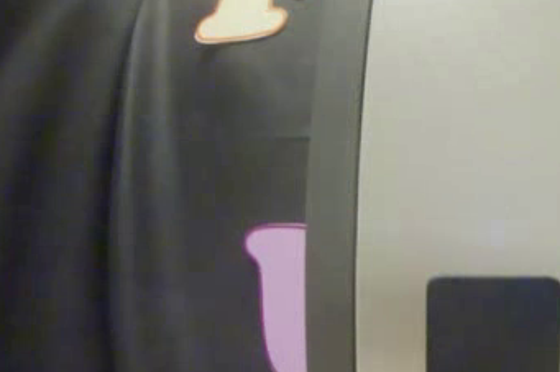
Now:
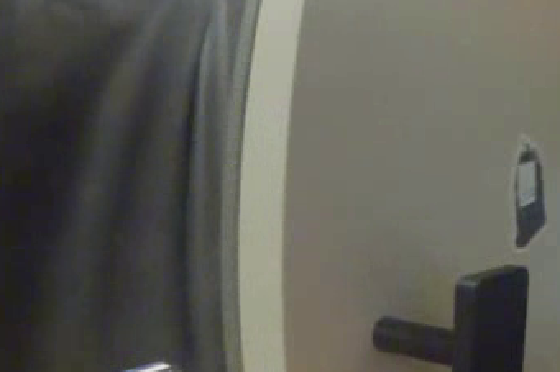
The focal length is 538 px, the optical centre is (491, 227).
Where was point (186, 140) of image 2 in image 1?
[102, 136]
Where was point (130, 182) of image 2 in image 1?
[29, 190]
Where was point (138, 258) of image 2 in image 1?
[41, 296]
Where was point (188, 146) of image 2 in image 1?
[104, 144]
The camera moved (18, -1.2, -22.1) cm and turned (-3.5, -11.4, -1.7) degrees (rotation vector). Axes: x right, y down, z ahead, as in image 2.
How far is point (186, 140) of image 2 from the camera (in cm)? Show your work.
Match in image 1: (102, 136)
Lens distortion: too large to triangulate
Estimated depth: about 96.1 cm
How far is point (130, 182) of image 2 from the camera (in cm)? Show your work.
Match in image 1: (29, 190)
Lens distortion: too large to triangulate
Estimated depth: about 84.9 cm
